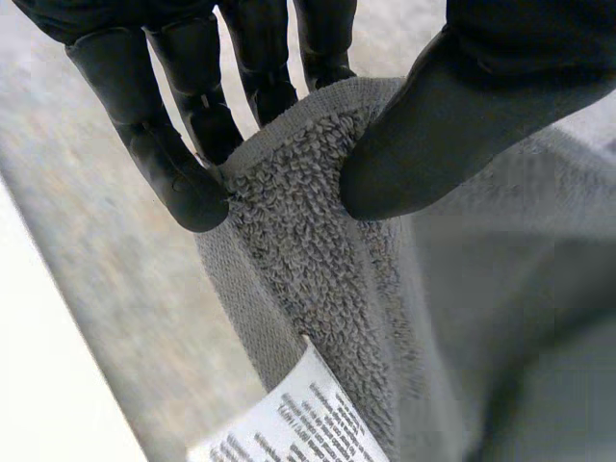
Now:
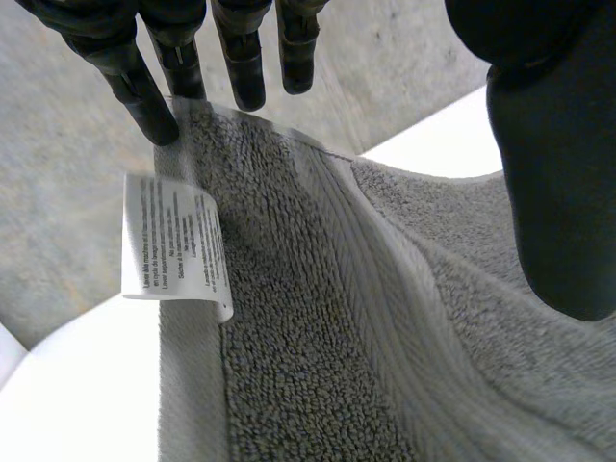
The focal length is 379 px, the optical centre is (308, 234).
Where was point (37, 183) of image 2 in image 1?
[208, 359]
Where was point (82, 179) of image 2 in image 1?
[242, 355]
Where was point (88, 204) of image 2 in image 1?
[245, 377]
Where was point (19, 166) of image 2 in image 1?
[197, 345]
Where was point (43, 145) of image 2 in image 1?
[216, 327]
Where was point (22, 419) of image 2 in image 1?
out of view
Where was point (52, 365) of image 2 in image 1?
out of view
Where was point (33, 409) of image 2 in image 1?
out of view
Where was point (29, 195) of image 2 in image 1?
[201, 370]
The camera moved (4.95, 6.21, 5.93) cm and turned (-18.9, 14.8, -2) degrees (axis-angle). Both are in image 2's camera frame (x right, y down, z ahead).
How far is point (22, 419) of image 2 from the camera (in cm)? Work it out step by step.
Same point in image 1: out of view, so can't triangulate
Estimated depth ~ 33.7 cm
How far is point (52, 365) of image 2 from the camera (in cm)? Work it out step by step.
Same point in image 1: out of view, so can't triangulate
Estimated depth ~ 41.7 cm
